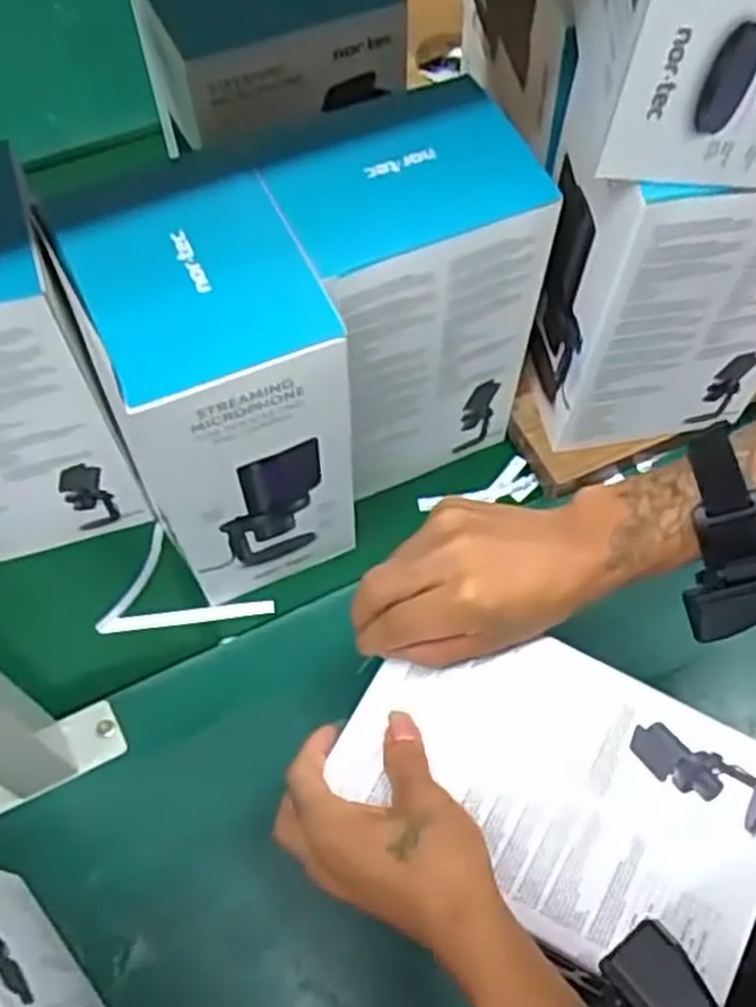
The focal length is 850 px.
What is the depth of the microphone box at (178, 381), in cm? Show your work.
Opposite edges: (149, 170), (311, 568)
Physical span ~ 26.6 cm
Span in pixels = sqrt((311 - 149)**2 + (568 - 170)**2) = 430 px
Distance from the camera = focal length * physical span / span in pixels = 850 * 26.6 / 430 = 52.6 cm
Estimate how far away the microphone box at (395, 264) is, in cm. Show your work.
Opposite edges: (384, 100), (488, 446)
Physical span ~ 24.1 cm
Span in pixels = sqrt((488 - 384)**2 + (446 - 100)**2) = 361 px
Distance from the camera = focal length * physical span / span in pixels = 850 * 24.1 / 361 = 56.7 cm
